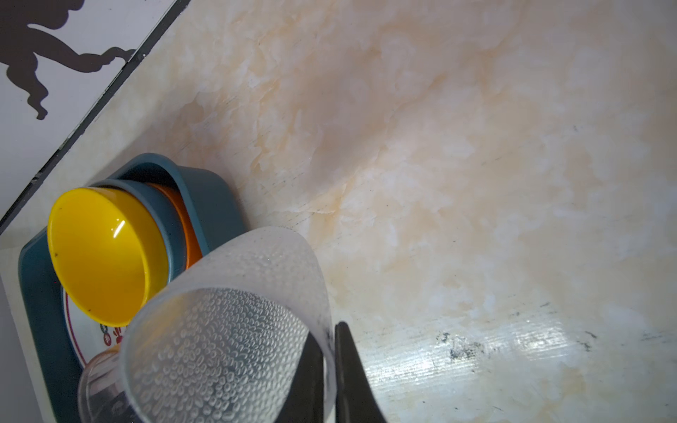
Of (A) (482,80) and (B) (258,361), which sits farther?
(A) (482,80)

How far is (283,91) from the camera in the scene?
9.09 inches

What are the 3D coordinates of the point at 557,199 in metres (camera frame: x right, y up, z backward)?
(0.153, 0.001, -0.159)

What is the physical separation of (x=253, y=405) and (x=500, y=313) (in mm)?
177

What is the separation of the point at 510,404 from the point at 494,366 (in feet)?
0.091

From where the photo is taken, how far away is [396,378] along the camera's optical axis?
209 mm

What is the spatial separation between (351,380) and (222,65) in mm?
291

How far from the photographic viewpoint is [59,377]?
0.319 m

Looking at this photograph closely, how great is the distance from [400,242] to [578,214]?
11.5 cm

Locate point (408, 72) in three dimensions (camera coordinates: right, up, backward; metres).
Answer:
(0.063, 0.095, -0.188)

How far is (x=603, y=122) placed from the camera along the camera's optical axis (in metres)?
0.148

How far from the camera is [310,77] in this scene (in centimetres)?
21.9

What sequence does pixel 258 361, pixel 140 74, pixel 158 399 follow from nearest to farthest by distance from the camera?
pixel 158 399
pixel 258 361
pixel 140 74

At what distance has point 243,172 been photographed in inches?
10.07

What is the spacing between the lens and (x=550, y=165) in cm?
15.9

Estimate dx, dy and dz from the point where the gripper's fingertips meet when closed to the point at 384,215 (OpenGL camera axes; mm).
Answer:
(48, 39, -109)

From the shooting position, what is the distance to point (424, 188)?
189 millimetres

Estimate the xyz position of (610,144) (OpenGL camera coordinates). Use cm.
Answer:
(17.5, 3.3, -14.7)

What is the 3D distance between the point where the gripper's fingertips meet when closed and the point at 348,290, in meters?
0.130

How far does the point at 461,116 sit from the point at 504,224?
0.080 meters

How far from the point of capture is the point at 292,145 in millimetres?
231

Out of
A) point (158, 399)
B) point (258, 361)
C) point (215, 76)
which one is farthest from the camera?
point (215, 76)

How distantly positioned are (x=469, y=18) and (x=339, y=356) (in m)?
0.217

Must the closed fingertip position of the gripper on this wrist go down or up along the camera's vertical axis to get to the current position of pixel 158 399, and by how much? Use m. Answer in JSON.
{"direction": "down", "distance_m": 0.018}

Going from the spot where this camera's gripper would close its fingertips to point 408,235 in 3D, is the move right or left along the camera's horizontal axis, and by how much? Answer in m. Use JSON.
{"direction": "right", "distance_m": 0.067}

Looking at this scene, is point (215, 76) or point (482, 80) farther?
point (215, 76)
